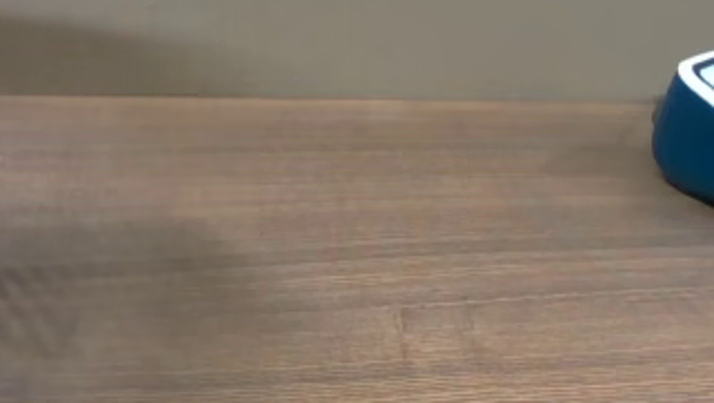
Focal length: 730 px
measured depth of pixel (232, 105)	600 mm
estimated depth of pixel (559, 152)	556 mm
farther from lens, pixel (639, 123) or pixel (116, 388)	pixel (639, 123)
